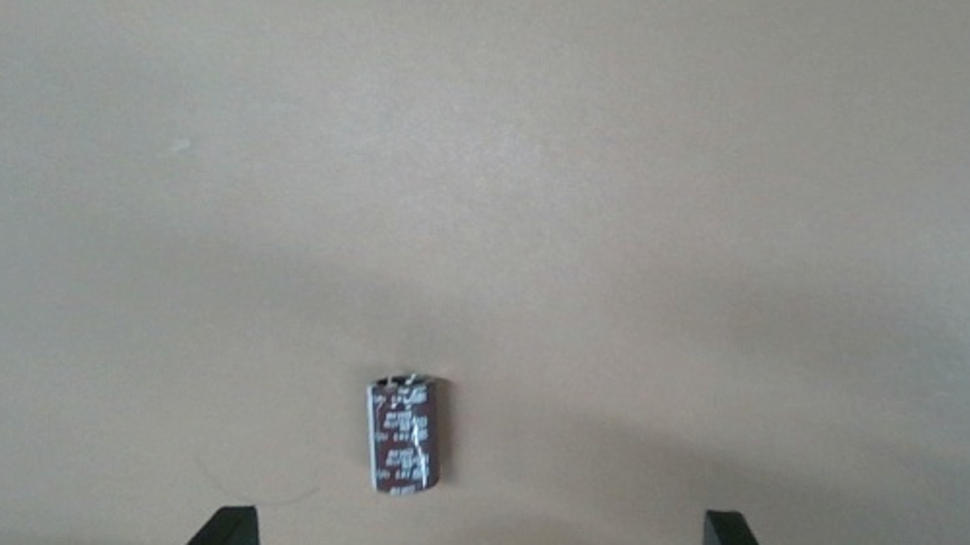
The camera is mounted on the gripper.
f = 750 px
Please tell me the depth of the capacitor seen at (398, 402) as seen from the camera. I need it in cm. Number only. 32.0
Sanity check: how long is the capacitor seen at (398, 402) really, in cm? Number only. 5.0
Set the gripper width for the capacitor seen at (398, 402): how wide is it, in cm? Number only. 2.7
